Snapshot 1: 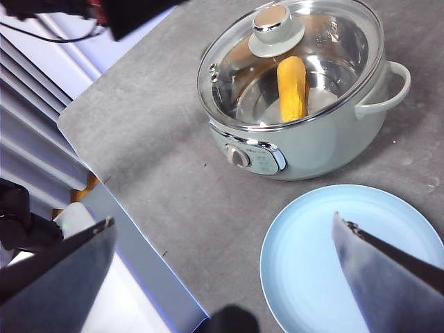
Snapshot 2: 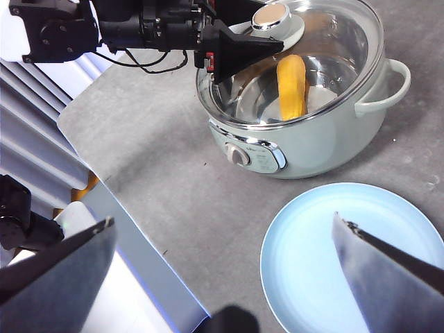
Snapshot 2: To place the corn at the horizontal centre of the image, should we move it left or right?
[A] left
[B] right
A
